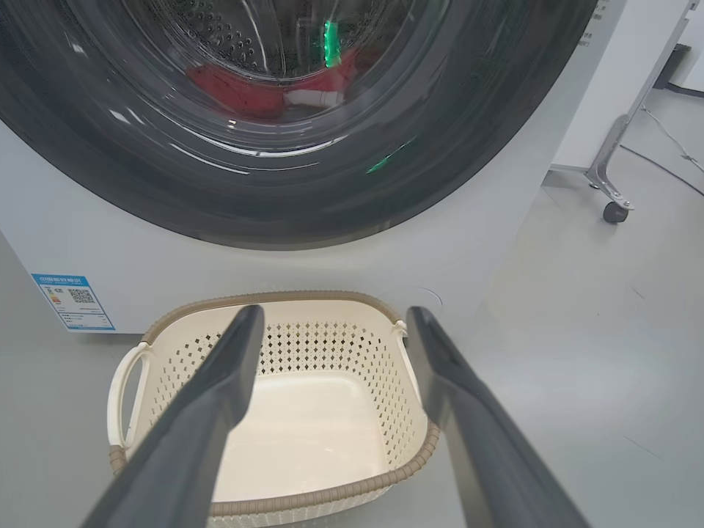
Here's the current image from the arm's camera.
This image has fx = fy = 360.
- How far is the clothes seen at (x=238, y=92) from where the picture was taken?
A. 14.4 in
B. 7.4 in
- A.
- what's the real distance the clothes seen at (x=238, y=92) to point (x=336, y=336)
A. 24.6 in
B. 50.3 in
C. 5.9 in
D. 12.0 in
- D.
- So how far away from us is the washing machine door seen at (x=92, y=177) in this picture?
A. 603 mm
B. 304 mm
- B.
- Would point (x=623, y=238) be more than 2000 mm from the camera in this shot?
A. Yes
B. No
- B.
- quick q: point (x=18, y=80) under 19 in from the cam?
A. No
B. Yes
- B.
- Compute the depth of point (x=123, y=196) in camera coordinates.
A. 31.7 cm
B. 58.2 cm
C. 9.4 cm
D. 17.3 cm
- A.
